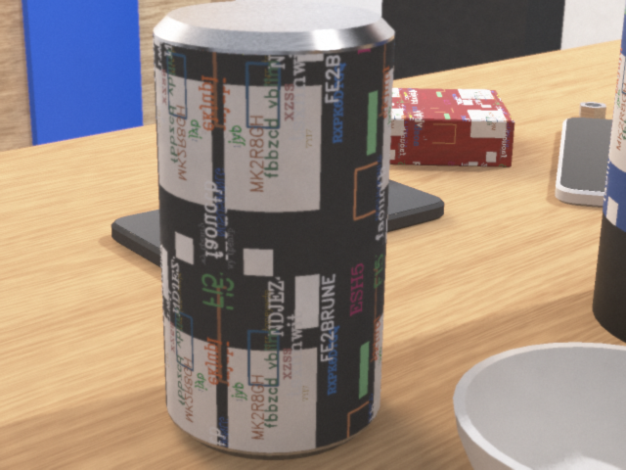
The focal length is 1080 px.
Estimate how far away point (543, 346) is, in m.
0.314
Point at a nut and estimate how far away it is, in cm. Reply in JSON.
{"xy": [593, 110], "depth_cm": 70.0}
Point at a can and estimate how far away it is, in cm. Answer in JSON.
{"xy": [273, 221], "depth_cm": 28.0}
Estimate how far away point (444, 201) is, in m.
0.538
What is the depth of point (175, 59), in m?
0.277
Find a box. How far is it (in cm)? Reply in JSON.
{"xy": [450, 128], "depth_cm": 59.0}
